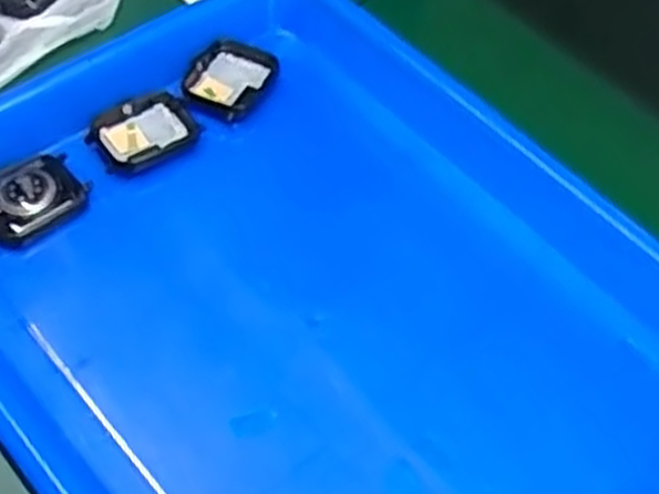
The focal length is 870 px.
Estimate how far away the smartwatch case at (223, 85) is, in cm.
42.5
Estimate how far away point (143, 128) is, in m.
0.399
